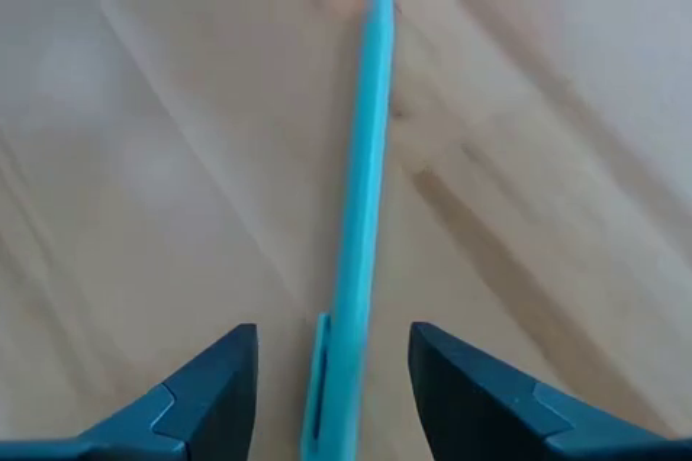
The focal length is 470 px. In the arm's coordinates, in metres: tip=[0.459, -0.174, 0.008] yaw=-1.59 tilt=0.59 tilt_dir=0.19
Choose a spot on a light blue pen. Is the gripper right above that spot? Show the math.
Light blue pen: pixel (357, 248)
Spot straight below the gripper: (340, 343)
Gap right in the image ≈ 0.005 m
Gap up in the image ≈ 0.023 m
Image right, in the arm's axes = (cos(yaw), sin(yaw)) = (cos(-1.59), sin(-1.59)) = (-0.019, -1.000)
Image up, in the arm's axes = (-sin(yaw), cos(yaw)) = (1.000, -0.019)
Move = gap right × image right + gap up × image up = 0.005 × (-0.019, -1.000) + 0.023 × (1.000, -0.019) = (0.023, -0.005) m
Goal = tip + move = (0.459, -0.174) + (0.023, -0.005) = (0.482, -0.179) m
Length of the move = √(0.023² + (-0.005)²) = 0.024 m
Lined up (within 0.02 m)? 0.024 ≥ 0.02, so no
